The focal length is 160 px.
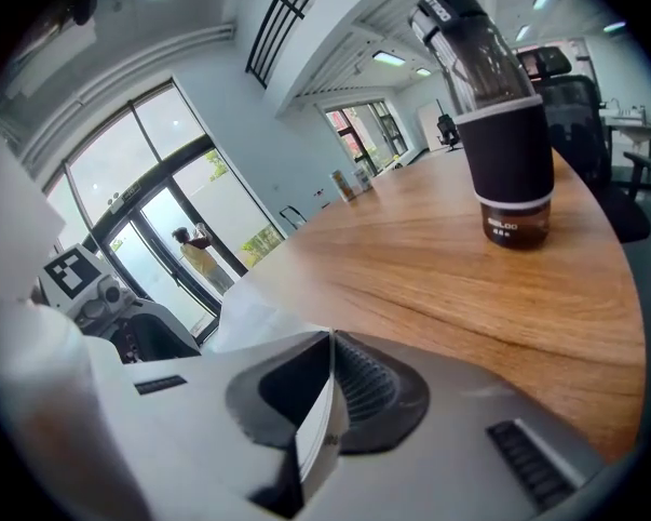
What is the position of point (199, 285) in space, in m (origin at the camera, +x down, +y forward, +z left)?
(0.445, 2.377, 2.136)

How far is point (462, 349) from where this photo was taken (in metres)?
0.100

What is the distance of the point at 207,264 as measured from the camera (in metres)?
2.092

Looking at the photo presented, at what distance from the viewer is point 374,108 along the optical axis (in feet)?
13.244

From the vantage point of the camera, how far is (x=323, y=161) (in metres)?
3.020

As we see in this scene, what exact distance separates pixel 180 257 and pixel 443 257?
126.99 inches

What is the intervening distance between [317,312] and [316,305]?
0.019 metres

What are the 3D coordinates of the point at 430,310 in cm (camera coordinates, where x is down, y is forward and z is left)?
(5.2, 14.5, -10.6)

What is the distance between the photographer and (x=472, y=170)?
119 millimetres

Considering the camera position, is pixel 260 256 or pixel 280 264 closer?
pixel 280 264

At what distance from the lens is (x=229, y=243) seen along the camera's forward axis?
261.6 centimetres

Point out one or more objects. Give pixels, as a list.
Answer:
- dark tumbler (503, 134)

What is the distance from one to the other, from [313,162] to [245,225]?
1779mm

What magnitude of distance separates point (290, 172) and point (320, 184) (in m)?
0.622

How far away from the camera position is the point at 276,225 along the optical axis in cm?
282.2

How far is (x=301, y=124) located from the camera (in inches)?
105.54

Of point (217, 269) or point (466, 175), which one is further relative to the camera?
point (217, 269)
